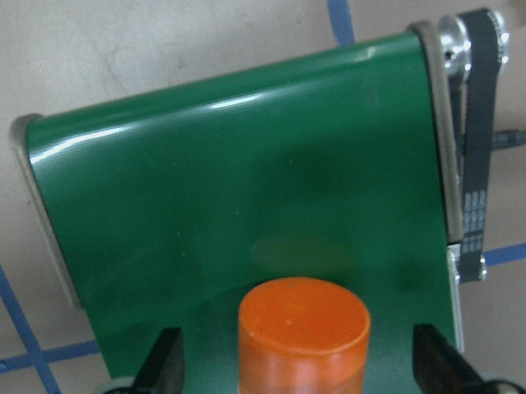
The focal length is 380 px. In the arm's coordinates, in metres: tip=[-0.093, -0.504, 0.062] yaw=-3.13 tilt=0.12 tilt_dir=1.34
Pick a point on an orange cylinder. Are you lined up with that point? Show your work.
Orange cylinder: pixel (304, 336)
Going straight down, the gripper lands at: (294, 335)
Gap right in the image: about 0.002 m
Gap up in the image: about 0.018 m
Image right, in the arm's axes = (cos(yaw), sin(yaw)) = (cos(-3.13), sin(-3.13)) = (-1.000, -0.012)
Image up, in the arm's axes = (-sin(yaw), cos(yaw)) = (0.012, -1.000)
Move = gap right * image right + gap up * image up = 0.002 * (-1.000, -0.012) + 0.018 * (0.012, -1.000) = (-0.002, -0.018) m
Goal = tip + move = (-0.093, -0.504) + (-0.002, -0.018) = (-0.095, -0.522) m
Length of the move = sqrt((-0.002)^2 + (-0.018)^2) = 0.018 m
Lined up (within 0.02 m)? 0.018 < 0.02, so yes
